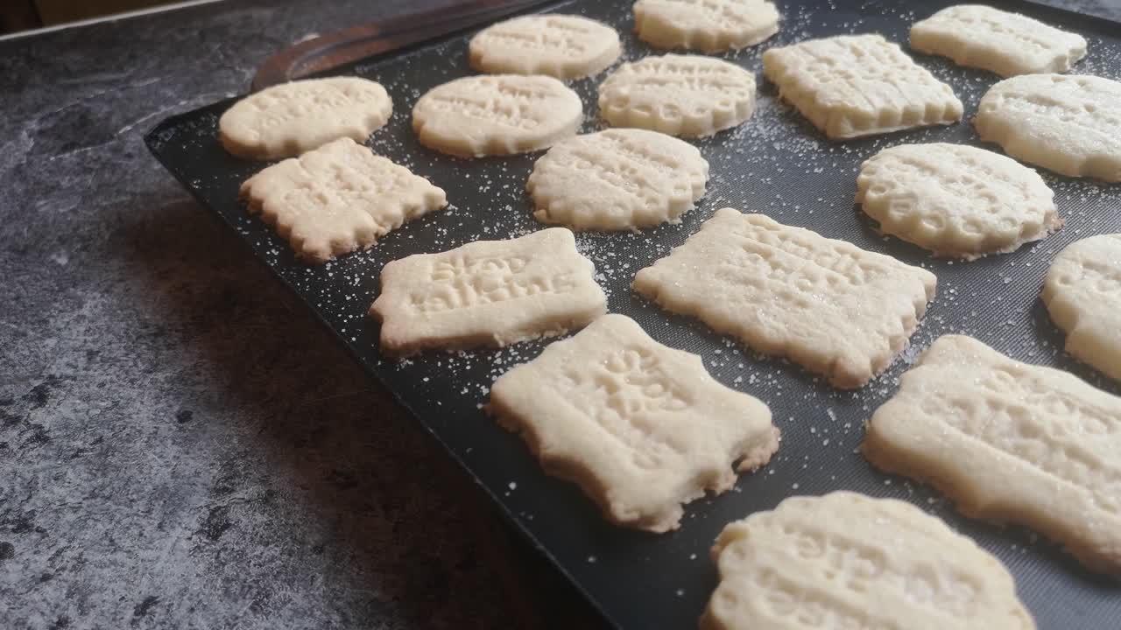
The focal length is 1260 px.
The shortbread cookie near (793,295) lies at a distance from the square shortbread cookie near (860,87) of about 0.10 metres.
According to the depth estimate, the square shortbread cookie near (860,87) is 0.35 metres from the camera.
